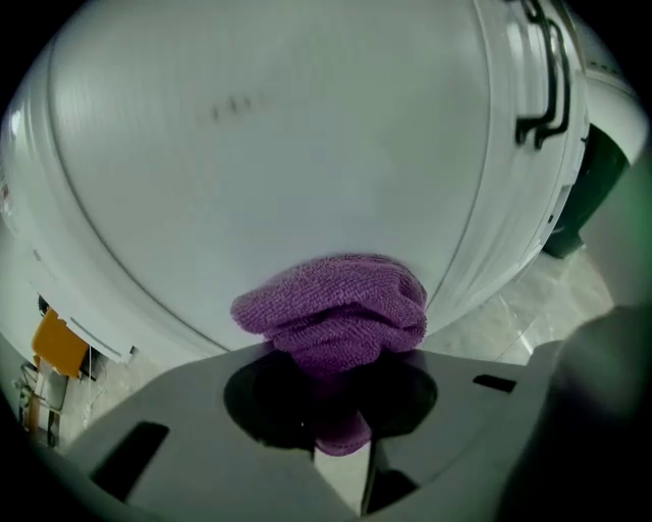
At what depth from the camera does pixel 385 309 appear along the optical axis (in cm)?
7.4

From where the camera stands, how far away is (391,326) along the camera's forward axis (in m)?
0.077

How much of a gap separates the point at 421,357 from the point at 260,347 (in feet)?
0.294

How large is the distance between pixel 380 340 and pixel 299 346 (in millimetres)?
43

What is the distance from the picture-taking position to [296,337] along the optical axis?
0.245 feet

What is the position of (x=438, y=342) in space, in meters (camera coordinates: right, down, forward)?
(0.303, 0.225, 0.336)

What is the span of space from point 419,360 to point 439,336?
1.378 feet

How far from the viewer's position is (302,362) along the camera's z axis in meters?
0.076

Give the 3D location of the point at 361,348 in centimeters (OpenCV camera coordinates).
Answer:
(1.7, 4.6, 7.2)

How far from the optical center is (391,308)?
75 millimetres

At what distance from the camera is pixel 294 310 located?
0.073 metres

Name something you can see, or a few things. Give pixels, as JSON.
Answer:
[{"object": "cabinet door", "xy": [305, 132]}]

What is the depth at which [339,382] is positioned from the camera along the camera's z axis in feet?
0.260

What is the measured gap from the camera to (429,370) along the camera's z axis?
0.053 m

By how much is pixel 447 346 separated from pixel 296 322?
0.466 m
